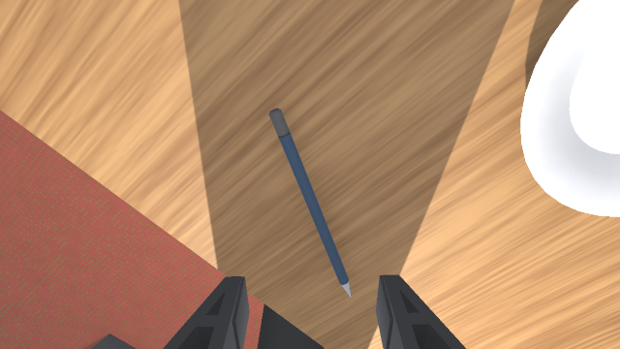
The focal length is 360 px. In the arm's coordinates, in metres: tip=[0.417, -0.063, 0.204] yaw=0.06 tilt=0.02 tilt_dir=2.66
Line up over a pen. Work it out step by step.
Pen: pixel (309, 195)
Where the gripper would land: (313, 146)
Error right in the image ~ -0.003 m
Error up in the image ~ -0.029 m
Image right, in the arm's axes = (cos(yaw), sin(yaw)) = (cos(0.06), sin(0.06)) = (0.998, 0.060)
Image up, in the arm's axes = (-sin(yaw), cos(yaw)) = (-0.060, 0.998)
Move = error right * image right + error up * image up = -0.003 * (0.998, 0.060) + (-0.029) * (-0.060, 0.998) = (-0.001, -0.029) m
Target = tip + move = (0.417, -0.063) + (-0.001, -0.029) = (0.416, -0.092) m
Distance to move = sqrt((-0.001)**2 + (-0.029)**2) = 0.029 m
Lined up before the move (within 0.02 m)? 0.029 >= 0.02, so no
